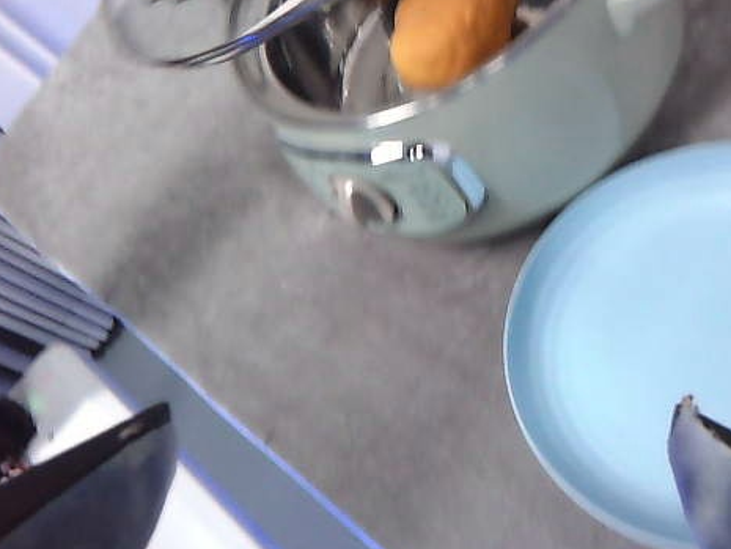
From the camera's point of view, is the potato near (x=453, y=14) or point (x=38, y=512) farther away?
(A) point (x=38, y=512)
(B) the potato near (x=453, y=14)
B

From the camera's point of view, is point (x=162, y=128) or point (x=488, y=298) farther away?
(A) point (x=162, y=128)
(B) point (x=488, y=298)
A

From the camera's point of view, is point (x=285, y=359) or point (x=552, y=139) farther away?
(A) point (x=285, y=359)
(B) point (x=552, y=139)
A

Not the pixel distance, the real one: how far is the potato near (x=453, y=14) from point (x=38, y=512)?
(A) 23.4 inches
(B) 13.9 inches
B

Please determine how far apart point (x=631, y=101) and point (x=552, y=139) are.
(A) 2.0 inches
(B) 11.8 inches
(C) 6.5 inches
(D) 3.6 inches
A

